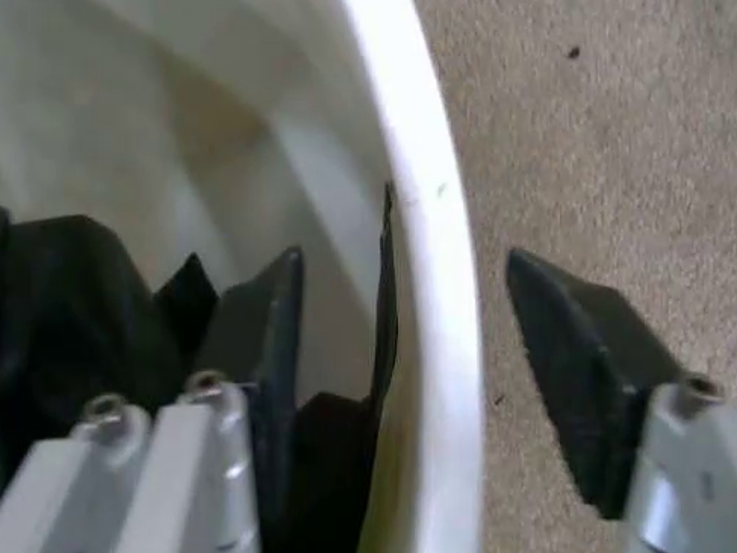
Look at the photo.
The camera is separated from pixel (504,426) by 0.337 m.
Pixel (704,138) appears at a camera distance of 0.319 m.
Measured in 3D, the distance from pixel (536,459) to pixel (489,520) is 0.045 m.
